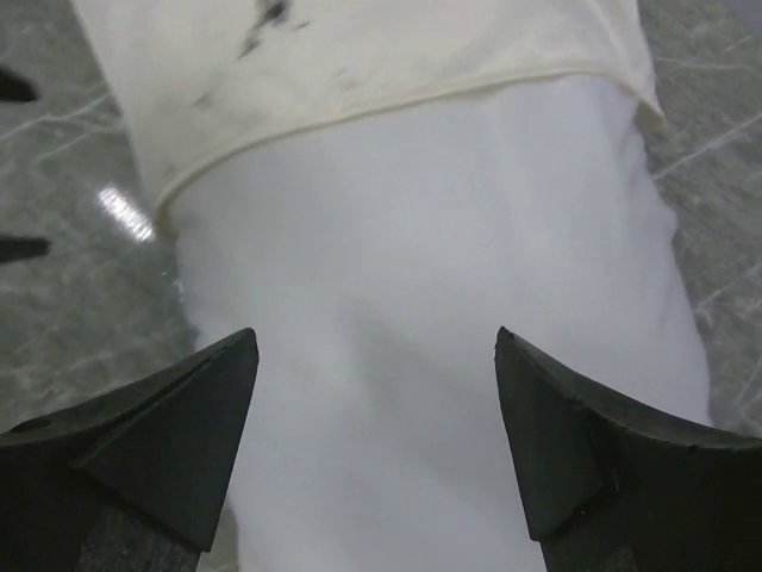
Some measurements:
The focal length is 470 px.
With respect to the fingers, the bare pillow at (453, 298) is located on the right.
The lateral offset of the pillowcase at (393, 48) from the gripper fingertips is 0.006 m right.
